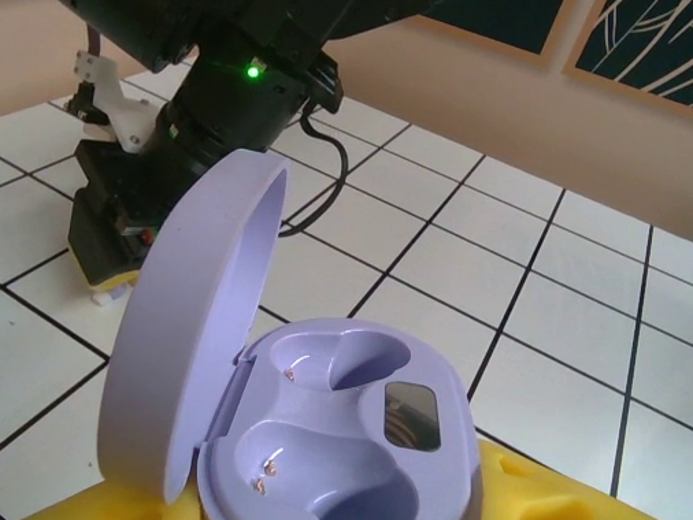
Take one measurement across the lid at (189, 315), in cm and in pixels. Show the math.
Physical size ≈ 4.6 cm
Edges: (124, 484), (252, 152)
Apparent size = √((252 - 124)² + (484 - 152)²) = 356 px
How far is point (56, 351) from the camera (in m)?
0.332
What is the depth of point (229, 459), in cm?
7.2
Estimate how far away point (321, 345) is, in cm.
10.4
